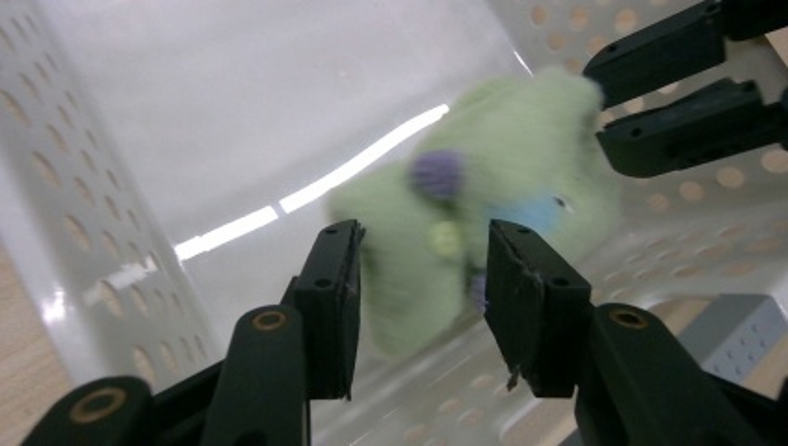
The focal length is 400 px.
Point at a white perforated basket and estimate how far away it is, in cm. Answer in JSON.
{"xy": [190, 106], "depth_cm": 16.1}
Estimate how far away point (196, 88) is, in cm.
16.4
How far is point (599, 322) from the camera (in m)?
0.06
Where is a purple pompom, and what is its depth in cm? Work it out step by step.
Position in the image: (439, 164)
Edge pixels: (411, 174), (461, 174)
Size in the image = 461 - 411 = 50 px
Physical size ~ 1.5 cm
Distance = focal length * physical size / size in the image = 400 * 1.5 / 50 = 12.0 cm
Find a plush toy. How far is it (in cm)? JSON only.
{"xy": [508, 162], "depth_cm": 12.8}
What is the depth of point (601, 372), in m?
0.06
